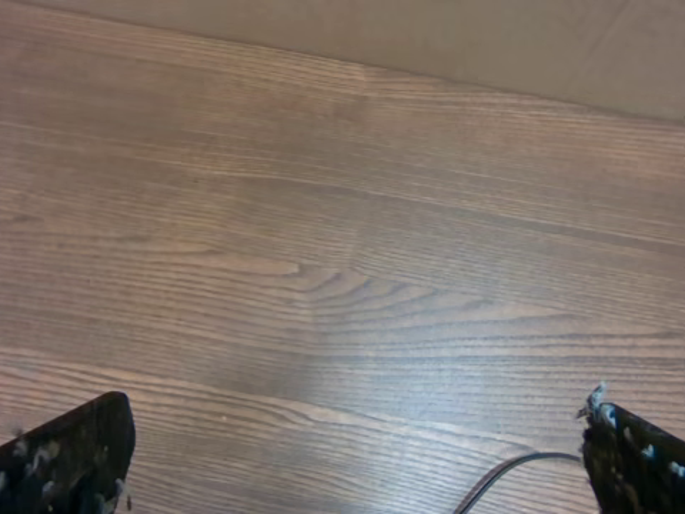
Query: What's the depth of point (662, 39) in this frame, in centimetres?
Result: 43.4
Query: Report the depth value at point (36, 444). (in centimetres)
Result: 7.1
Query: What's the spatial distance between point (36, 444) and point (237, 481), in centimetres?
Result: 34.3
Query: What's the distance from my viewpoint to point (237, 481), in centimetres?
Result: 37.6
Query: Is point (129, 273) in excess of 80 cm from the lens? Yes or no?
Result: No.
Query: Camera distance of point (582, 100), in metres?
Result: 0.523
